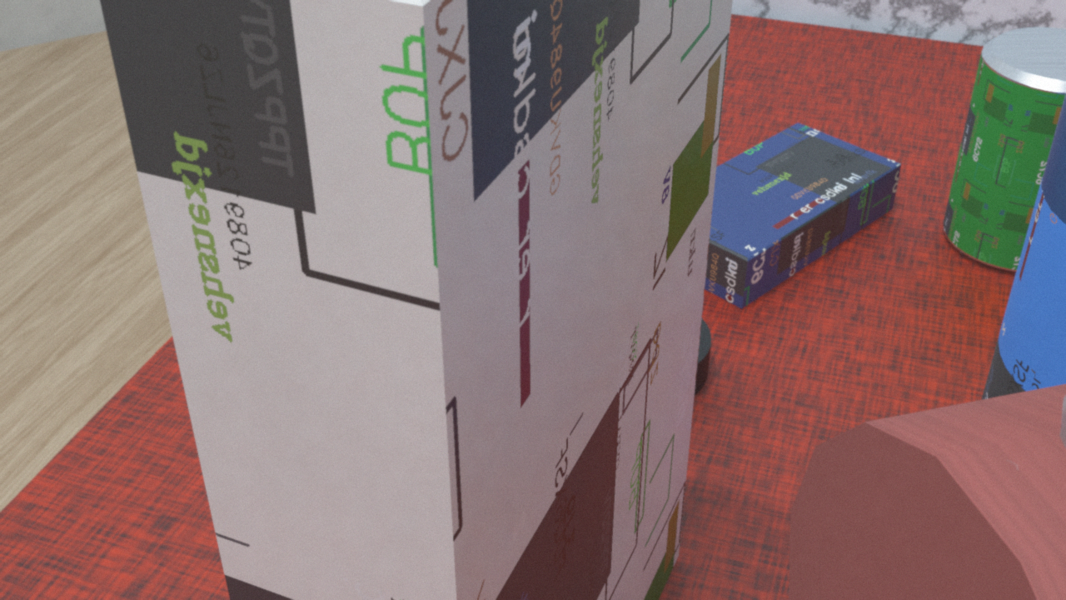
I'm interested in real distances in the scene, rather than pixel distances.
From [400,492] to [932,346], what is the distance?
41.8 centimetres

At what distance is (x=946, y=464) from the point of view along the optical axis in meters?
0.186

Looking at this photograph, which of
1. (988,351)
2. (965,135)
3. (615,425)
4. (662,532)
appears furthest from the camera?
(965,135)

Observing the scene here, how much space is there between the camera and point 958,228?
649 millimetres

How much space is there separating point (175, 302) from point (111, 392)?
5.794ft

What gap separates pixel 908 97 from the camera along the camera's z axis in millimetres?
810

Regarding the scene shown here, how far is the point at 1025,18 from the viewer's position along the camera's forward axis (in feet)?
2.855

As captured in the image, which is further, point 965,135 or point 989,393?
point 965,135

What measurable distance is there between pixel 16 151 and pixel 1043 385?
247.4 centimetres

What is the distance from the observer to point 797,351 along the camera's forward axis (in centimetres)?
58.7

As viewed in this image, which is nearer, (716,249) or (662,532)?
(662,532)

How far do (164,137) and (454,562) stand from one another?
0.098 m

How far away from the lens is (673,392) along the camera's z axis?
1.304 ft

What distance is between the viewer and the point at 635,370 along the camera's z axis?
1.124 feet

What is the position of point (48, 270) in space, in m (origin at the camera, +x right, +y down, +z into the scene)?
(-0.861, -0.053, 2.166)

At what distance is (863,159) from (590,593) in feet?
1.312

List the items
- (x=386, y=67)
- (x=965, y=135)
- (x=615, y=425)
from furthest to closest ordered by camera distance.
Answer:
(x=965, y=135)
(x=615, y=425)
(x=386, y=67)

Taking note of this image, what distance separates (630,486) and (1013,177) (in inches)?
13.34

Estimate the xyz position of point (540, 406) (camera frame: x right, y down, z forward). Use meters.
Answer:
(0.002, 0.023, 0.269)

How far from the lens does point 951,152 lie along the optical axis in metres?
0.748

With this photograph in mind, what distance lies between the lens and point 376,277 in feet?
0.677

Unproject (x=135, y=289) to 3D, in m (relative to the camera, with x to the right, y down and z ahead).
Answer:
(-0.691, -0.018, 2.117)
